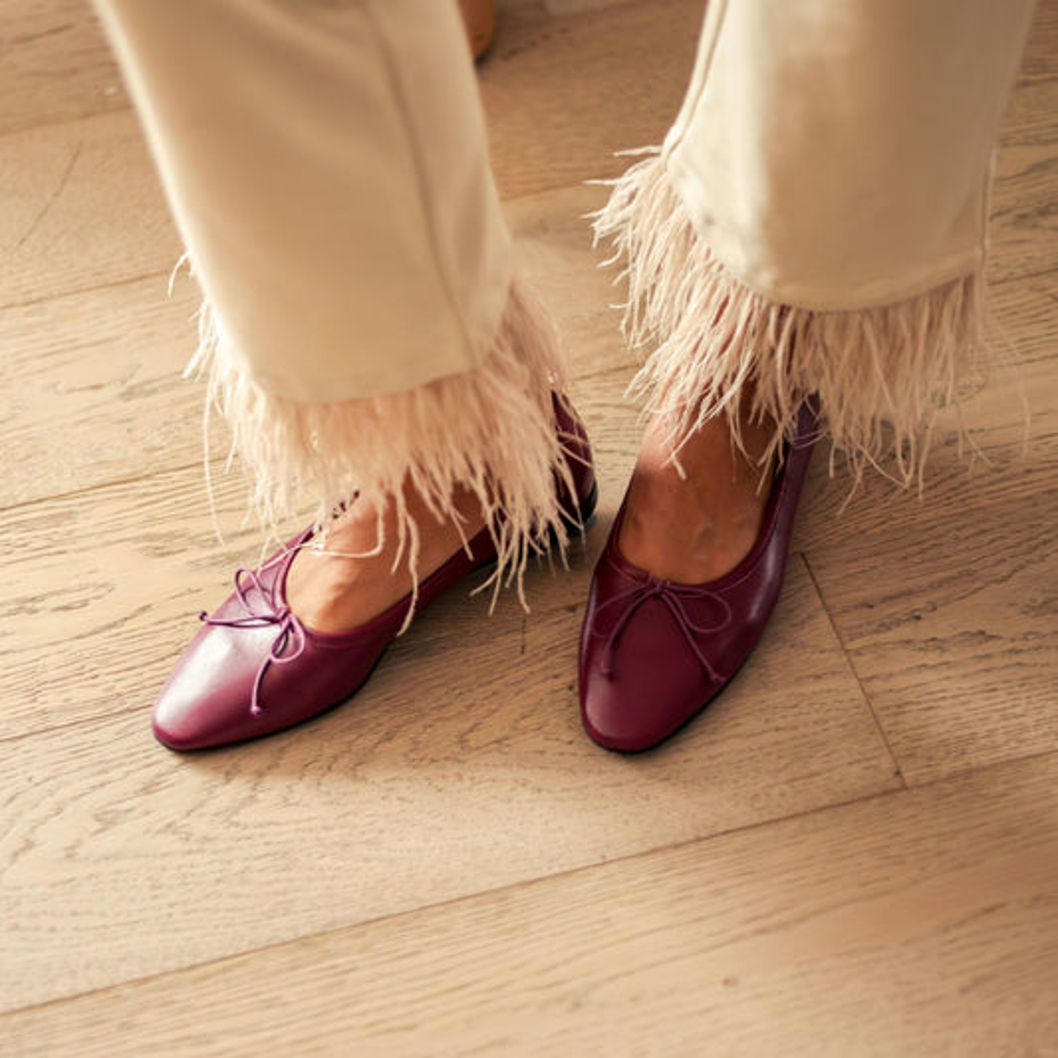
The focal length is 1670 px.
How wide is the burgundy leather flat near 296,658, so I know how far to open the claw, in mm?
72 mm.
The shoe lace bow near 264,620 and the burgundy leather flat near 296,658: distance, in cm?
2.7 cm.
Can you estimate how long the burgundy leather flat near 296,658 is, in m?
0.234 m.
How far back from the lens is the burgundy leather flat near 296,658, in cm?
75.8 cm.
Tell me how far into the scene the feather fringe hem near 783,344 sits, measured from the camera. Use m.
0.696 m.
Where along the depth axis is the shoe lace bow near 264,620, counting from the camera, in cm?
77.3 cm.
